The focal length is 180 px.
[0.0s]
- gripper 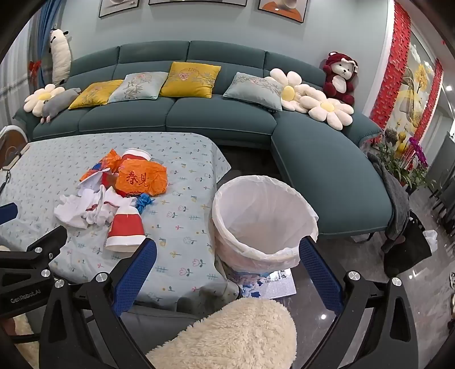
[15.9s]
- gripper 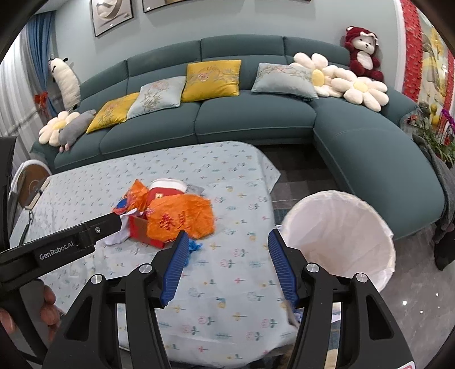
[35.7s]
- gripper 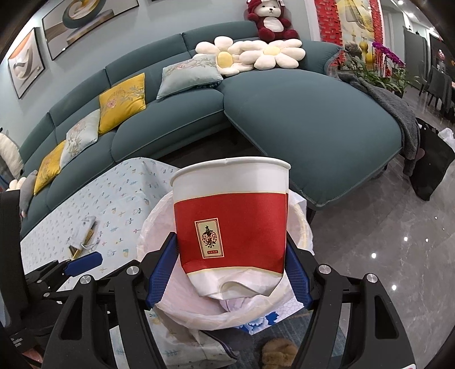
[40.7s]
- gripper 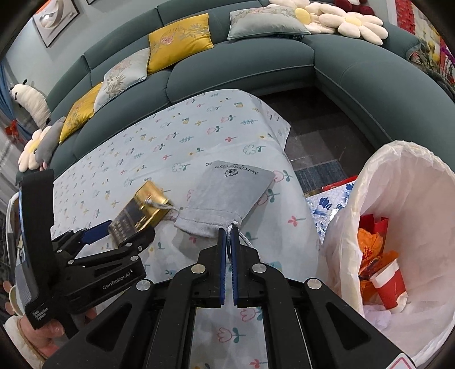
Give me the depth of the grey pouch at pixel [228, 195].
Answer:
That's 16.8 centimeters.
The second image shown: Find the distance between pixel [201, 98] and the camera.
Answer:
I'd estimate 106.6 centimeters.
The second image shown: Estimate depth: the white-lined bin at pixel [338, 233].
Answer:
Depth: 38.5 centimeters.
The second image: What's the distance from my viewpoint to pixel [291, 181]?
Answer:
102.9 centimeters.
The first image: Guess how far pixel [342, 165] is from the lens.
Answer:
I'd say 73.9 centimeters.
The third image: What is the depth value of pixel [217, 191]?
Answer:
9.9 centimeters from the camera.
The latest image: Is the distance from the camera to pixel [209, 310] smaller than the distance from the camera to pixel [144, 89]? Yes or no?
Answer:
yes
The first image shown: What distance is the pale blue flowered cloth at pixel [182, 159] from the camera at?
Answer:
Around 52.9 centimeters.
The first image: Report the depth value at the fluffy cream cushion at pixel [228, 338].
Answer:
The camera is 15.2 centimeters from the fluffy cream cushion at pixel [228, 338].
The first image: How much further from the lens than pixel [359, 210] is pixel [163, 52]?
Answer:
Around 57.1 centimeters, I think.
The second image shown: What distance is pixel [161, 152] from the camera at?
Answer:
Approximately 57.7 centimeters.
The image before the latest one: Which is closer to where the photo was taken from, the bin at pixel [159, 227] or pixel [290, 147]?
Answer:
Closer: the bin at pixel [159, 227]
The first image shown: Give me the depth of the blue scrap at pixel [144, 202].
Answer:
About 36.8 centimeters from the camera.
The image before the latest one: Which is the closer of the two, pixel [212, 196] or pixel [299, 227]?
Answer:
Pixel [212, 196].
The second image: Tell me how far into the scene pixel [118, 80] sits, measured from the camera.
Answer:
119.0 centimeters or so.
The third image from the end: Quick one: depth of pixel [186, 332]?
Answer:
About 20.2 centimeters from the camera.
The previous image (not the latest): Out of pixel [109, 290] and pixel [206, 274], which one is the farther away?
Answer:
Pixel [206, 274] is the farther one.
